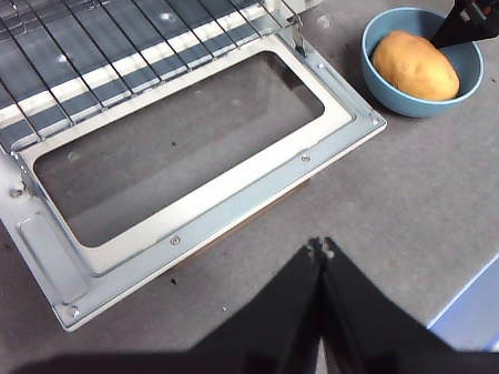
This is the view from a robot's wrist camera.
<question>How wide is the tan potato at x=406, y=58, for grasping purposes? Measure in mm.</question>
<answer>52 mm</answer>
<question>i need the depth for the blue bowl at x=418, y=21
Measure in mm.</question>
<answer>519 mm</answer>
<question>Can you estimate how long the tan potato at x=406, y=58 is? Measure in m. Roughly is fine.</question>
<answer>0.09 m</answer>
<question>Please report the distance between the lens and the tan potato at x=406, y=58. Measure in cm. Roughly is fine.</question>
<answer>47 cm</answer>
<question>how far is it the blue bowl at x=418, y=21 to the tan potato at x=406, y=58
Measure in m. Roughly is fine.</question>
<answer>0.07 m</answer>
